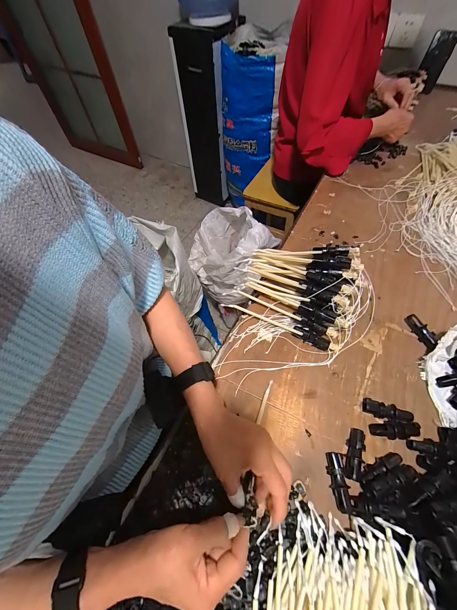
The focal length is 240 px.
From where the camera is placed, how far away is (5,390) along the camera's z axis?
0.16 m

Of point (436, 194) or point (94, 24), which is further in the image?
point (94, 24)

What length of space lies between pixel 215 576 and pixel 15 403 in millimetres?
238

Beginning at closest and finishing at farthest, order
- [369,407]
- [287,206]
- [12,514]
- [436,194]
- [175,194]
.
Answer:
1. [12,514]
2. [369,407]
3. [436,194]
4. [287,206]
5. [175,194]

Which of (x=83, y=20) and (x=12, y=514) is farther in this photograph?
(x=83, y=20)

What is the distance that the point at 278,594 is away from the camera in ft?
0.91

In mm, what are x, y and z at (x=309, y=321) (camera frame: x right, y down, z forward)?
(149, 31, 449)

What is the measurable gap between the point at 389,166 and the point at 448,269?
0.39 metres

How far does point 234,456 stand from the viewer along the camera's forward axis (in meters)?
0.27

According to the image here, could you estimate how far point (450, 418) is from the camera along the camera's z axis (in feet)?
1.24

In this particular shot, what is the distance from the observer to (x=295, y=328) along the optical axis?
449 millimetres

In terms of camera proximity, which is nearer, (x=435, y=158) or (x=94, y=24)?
(x=435, y=158)

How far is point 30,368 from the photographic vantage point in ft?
0.55

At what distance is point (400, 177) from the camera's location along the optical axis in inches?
26.36

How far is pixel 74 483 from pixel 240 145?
4.220 feet

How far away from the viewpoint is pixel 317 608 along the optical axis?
0.26m

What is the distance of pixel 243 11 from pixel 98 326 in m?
1.41

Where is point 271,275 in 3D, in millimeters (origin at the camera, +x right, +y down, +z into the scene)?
(89, -61, 499)

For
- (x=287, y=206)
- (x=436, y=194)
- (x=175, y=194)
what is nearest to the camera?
(x=436, y=194)

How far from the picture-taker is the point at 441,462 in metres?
0.34

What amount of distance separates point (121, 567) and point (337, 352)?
393mm

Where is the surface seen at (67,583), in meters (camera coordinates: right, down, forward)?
(-0.147, 0.254, 0.222)

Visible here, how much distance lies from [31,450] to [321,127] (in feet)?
2.50
